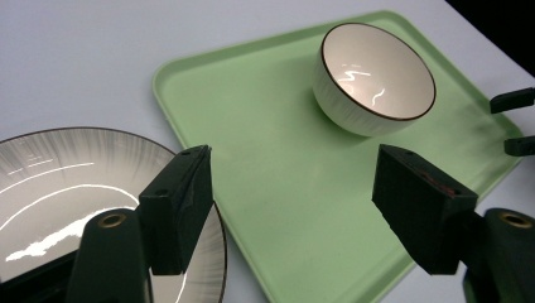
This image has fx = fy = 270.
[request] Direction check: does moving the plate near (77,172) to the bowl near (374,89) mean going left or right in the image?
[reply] right
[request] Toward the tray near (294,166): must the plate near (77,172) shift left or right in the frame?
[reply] right
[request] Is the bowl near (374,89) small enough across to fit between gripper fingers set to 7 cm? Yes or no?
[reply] no
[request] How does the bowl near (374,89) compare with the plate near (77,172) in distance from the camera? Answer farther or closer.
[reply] farther
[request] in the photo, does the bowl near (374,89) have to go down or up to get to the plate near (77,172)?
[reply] down
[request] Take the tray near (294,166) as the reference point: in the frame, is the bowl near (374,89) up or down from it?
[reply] up
